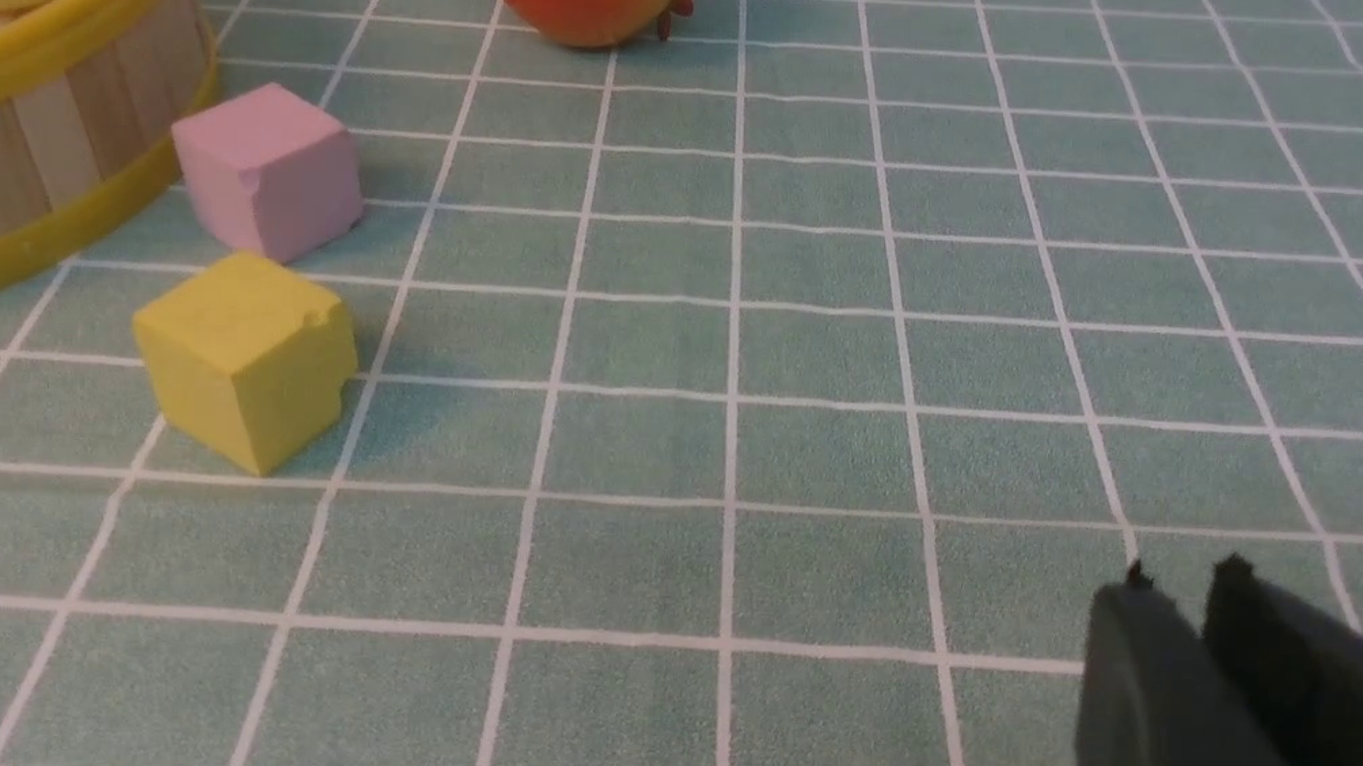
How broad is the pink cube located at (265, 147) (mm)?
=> Around 54 millimetres.
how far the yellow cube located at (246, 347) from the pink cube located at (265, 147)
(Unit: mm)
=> Around 87 millimetres.
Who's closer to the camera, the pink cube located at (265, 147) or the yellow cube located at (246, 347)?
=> The yellow cube.
